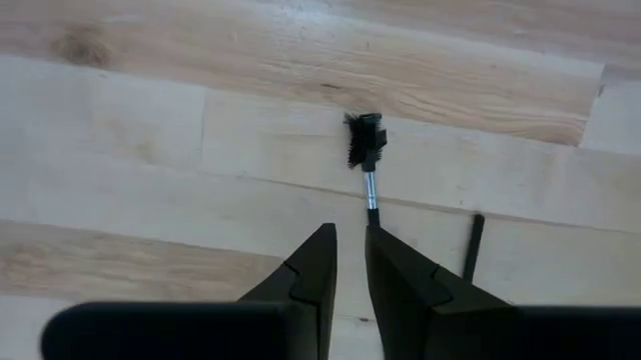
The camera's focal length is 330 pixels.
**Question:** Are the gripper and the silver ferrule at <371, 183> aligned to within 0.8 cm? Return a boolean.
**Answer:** false

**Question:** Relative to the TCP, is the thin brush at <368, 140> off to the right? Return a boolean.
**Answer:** true

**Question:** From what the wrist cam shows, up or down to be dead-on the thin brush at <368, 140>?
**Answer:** up

